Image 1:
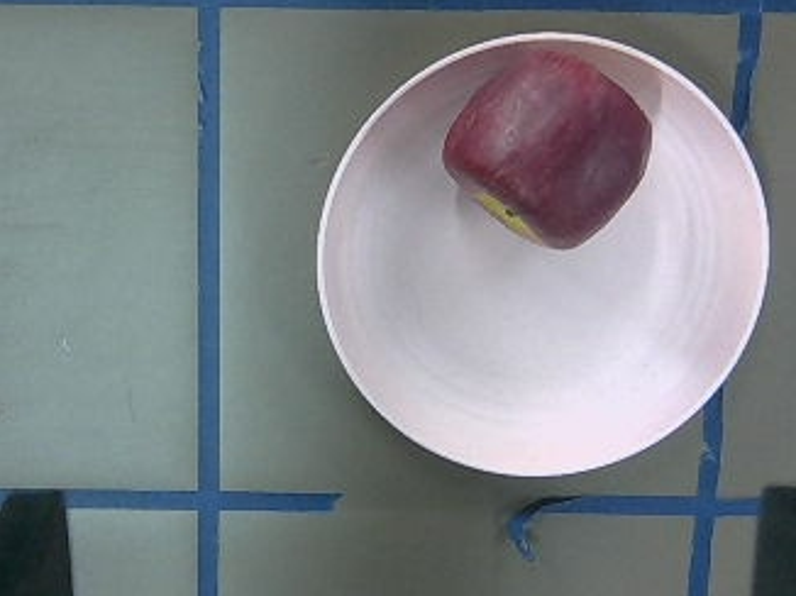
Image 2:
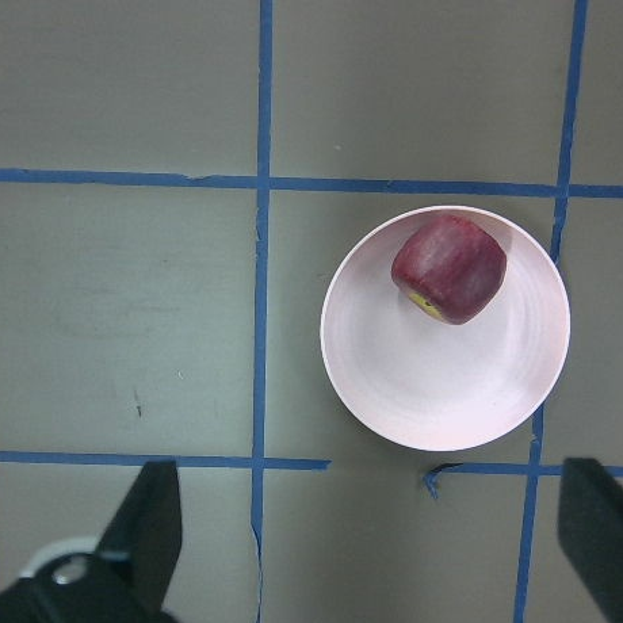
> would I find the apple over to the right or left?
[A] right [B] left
[A] right
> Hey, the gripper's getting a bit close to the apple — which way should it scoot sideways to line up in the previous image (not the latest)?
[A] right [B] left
[A] right
